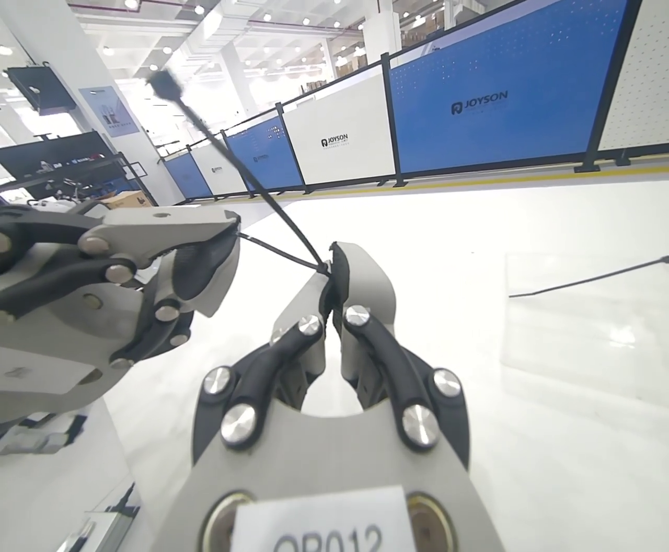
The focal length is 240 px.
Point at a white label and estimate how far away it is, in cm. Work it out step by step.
Position in the image: (370, 520)
Edge pixels: (235, 519), (408, 519)
Span in the image = 408 - 235 = 173 px
Real span ≈ 3.2 cm
Depth = focal length × real span / span in the image = 240 × 3.2 / 173 = 4.4 cm
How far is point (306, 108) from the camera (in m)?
2.229
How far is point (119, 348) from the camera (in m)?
0.106
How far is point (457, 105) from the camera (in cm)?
149.1
